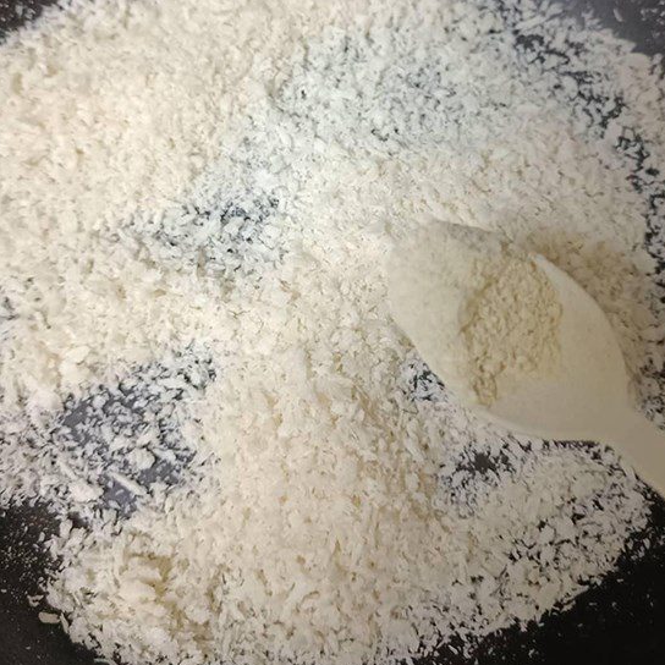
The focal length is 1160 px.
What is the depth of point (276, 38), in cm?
30.8
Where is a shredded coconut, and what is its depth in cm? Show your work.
Position in the image: (268, 298)
Opposite edges: (42, 616), (586, 23)
Size in pixels = sqrt((586 - 42)**2 + (616 - 23)**2) = 805 px
Physical size ~ 20.0 cm
Distance = focal length * physical size / size in pixels = 1160 * 20.0 / 805 = 28.8 cm
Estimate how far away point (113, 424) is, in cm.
28.7
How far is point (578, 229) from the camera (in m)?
0.29
